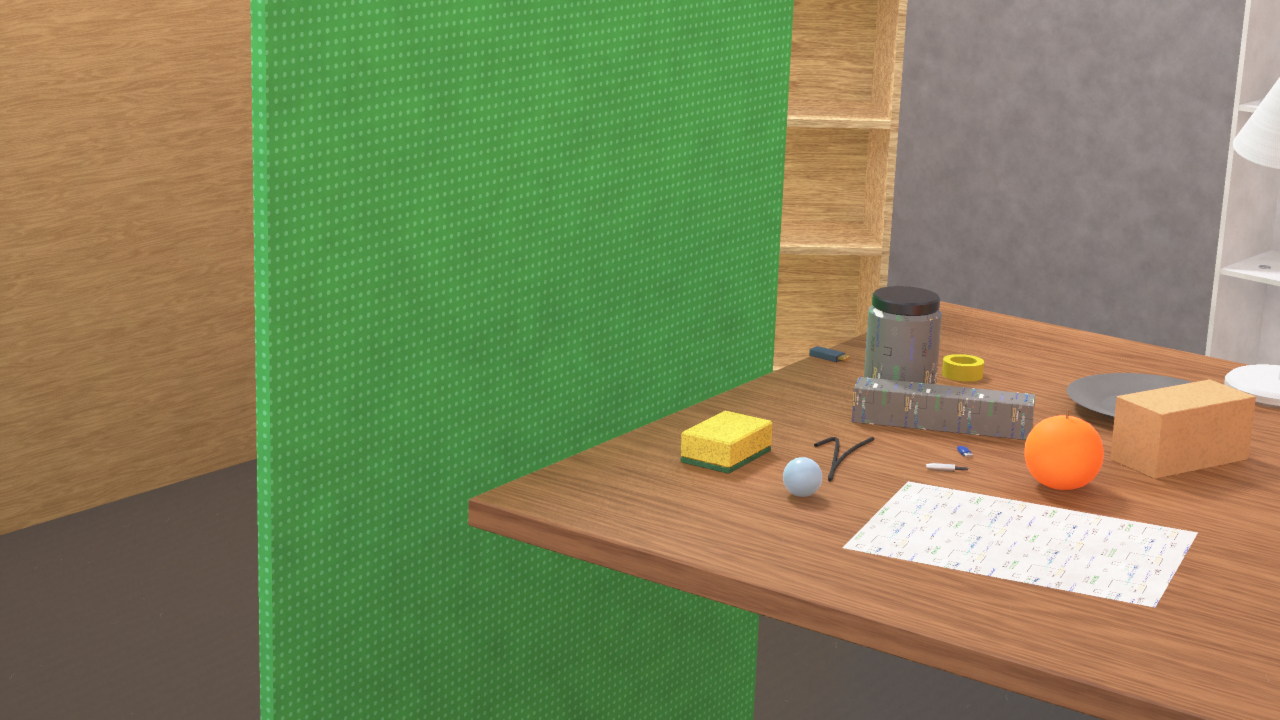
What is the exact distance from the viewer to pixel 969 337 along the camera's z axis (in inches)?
112.02

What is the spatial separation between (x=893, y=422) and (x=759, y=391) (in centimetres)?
18.1

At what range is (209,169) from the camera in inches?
182.14

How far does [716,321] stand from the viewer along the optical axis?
3.051 m

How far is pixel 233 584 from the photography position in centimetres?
423.0

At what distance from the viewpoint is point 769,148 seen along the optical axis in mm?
3075

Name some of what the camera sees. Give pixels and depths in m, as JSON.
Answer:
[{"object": "sponge", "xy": [726, 442], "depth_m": 2.317}]

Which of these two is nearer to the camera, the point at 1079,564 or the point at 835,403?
the point at 1079,564

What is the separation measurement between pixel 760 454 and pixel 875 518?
0.657 feet

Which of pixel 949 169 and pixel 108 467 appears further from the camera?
pixel 949 169

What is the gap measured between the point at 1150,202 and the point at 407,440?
368.6cm

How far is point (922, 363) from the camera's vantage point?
99.43 inches

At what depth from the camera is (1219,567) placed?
2.125 metres

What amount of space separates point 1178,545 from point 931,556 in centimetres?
25.1

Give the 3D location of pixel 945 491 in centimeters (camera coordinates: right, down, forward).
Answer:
(31.2, 13.4, 229.7)

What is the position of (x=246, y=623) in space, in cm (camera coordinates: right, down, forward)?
(-71.1, 47.6, 406.1)

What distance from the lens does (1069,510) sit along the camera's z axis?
2.257 metres

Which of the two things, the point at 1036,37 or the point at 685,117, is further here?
the point at 1036,37
